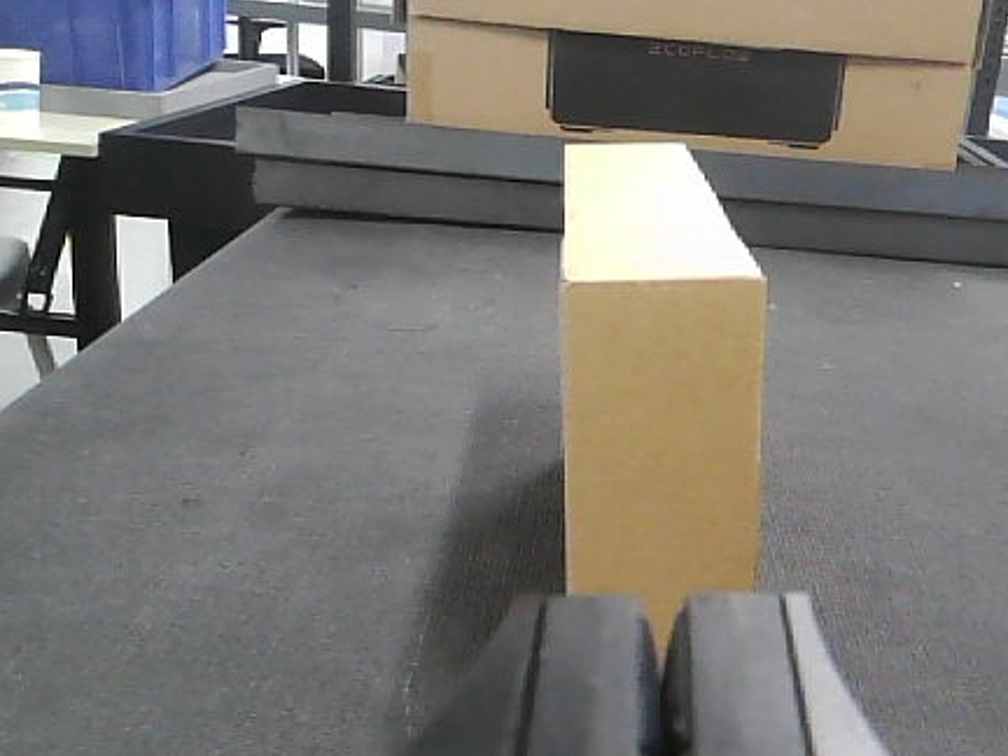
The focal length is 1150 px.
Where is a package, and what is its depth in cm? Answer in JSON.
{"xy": [661, 372], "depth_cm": 31.5}
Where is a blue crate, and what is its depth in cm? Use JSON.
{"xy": [75, 17], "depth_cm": 153.3}
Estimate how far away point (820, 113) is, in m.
0.983
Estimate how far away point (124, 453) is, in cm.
53.0
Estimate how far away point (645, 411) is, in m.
0.318
